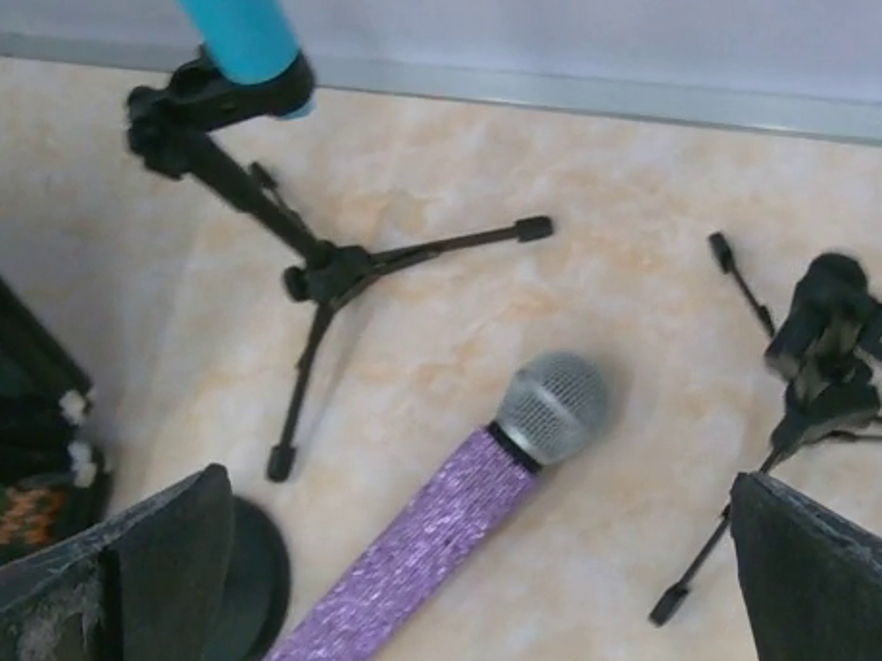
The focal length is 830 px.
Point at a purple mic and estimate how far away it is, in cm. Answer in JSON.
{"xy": [550, 423], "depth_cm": 39.4}
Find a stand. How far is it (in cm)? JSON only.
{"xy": [204, 102], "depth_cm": 32.4}
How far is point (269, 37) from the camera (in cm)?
30.5
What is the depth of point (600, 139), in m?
0.484
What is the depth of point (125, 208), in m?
0.585
